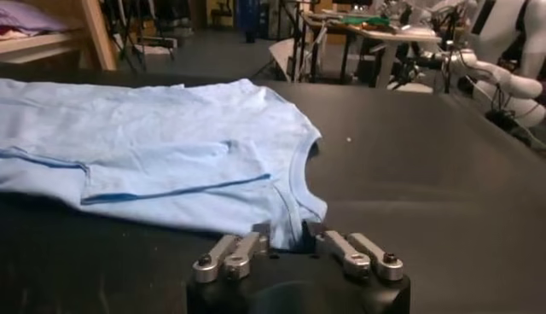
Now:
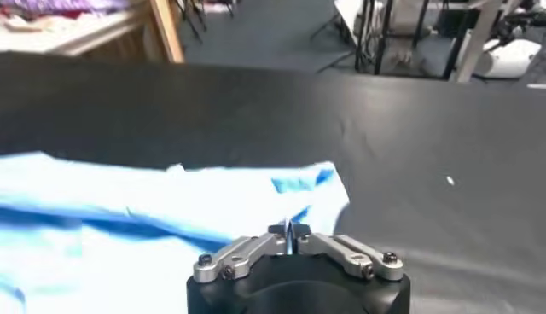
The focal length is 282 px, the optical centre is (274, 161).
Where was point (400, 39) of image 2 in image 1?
[328, 82]
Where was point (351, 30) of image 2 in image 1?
[285, 70]
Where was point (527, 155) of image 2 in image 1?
[402, 127]
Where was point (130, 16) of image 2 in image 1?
[64, 39]
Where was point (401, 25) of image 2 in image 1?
[328, 71]
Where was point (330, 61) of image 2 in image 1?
hidden
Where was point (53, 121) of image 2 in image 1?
out of view
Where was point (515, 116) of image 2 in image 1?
[396, 106]
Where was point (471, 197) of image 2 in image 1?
[362, 150]
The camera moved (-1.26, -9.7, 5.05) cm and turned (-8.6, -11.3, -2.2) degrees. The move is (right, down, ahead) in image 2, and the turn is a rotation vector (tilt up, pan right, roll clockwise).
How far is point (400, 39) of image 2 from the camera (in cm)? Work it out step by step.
Match in image 1: (328, 82)
Lens distortion: small
Corrected for the turn = (328, 82) rotated by (8.6, 11.3, 2.2) degrees = (398, 31)
Disparity in y = 31 − 39 = -8 px, too small to triangulate
Depth by eye ≈ 291.2 cm
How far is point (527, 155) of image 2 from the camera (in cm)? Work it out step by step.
Match in image 1: (402, 127)
Lens distortion: small
Corrected for the turn = (402, 127) rotated by (8.6, 11.3, 2.2) degrees = (485, 83)
Disparity in y = 83 − 155 = -72 px
Pixels from centre = 83 − 161 = -78 px
Depth = (focal length × move down − pixels from centre × move ahead) ÷ disparity = (282 × (-9.7) − (-78) × 5.05) ÷ (-72) = (-2735.4 − (-393.9)) ÷ (-72) = -2341.5 ÷ (-72) = 32.5 cm
